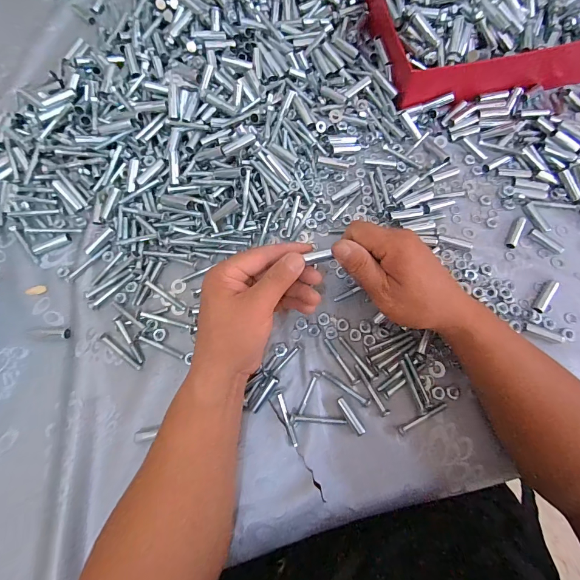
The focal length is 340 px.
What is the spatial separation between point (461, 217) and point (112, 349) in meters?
0.417

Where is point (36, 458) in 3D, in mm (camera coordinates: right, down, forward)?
(-240, 158, 375)

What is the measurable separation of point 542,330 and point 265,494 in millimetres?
328

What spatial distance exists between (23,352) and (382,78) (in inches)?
20.22

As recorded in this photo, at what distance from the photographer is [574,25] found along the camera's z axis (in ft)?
1.169

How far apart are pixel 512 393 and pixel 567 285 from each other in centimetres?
16.7

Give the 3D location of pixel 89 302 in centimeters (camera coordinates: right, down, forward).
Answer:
(-21.5, 1.0, 40.1)

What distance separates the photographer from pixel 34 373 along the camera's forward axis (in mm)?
394

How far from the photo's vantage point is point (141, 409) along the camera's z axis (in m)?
0.378

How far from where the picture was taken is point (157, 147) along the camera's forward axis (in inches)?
16.46

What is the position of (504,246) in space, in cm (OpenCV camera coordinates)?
(25.2, -5.1, 36.9)

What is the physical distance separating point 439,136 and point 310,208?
19.2cm

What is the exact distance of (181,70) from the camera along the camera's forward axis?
424 millimetres

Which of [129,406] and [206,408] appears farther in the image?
[129,406]

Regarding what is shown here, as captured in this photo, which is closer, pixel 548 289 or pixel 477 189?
pixel 548 289

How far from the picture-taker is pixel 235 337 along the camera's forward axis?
0.282 metres

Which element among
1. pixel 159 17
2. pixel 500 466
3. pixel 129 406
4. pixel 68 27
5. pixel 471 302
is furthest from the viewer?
pixel 68 27

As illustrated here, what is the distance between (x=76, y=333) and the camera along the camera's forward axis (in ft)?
1.301

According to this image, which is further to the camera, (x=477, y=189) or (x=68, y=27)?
(x=68, y=27)

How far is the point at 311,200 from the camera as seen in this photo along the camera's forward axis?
15.55 inches

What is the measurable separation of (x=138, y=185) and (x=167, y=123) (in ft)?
0.284

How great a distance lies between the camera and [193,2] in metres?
0.422

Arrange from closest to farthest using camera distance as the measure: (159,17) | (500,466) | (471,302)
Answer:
(471,302) → (500,466) → (159,17)
